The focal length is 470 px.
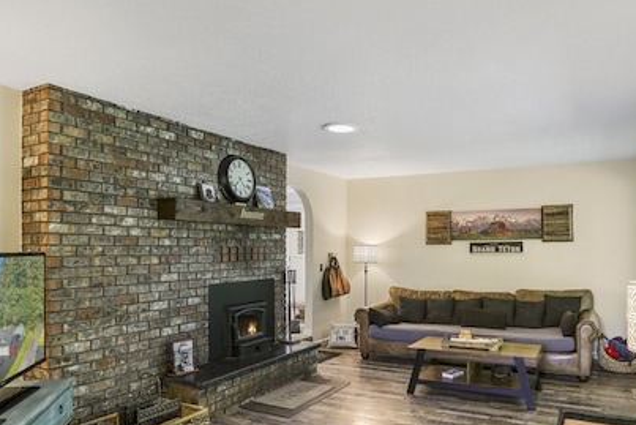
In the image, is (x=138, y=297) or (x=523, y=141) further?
(x=523, y=141)

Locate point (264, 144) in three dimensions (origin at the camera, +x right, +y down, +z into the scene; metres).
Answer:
(-0.54, -0.68, 4.96)

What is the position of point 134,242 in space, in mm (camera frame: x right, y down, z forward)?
(-1396, 241, 3729)

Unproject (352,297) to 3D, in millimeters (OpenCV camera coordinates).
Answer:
(546, 1319, 7141)

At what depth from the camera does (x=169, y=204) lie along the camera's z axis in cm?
386

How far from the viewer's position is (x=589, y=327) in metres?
4.65

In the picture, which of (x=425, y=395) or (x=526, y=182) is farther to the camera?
(x=526, y=182)

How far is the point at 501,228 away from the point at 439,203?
93cm

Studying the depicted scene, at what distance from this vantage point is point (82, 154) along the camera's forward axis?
11.2 feet

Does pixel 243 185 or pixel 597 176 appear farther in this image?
pixel 597 176

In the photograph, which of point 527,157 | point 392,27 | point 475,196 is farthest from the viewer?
point 475,196

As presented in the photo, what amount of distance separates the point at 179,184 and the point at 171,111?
630 mm

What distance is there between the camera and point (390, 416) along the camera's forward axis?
3771 mm

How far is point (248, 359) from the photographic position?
4393mm

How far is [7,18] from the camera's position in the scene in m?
2.34

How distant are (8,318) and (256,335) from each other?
254 centimetres

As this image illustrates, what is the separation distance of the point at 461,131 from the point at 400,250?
2.96 meters

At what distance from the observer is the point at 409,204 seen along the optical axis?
6.85m

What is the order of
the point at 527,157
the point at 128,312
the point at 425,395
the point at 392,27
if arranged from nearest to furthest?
1. the point at 392,27
2. the point at 128,312
3. the point at 425,395
4. the point at 527,157

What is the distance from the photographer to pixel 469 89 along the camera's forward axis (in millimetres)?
3108

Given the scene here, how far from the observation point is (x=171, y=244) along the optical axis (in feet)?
13.3

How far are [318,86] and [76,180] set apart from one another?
1764mm

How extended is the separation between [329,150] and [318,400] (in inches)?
101
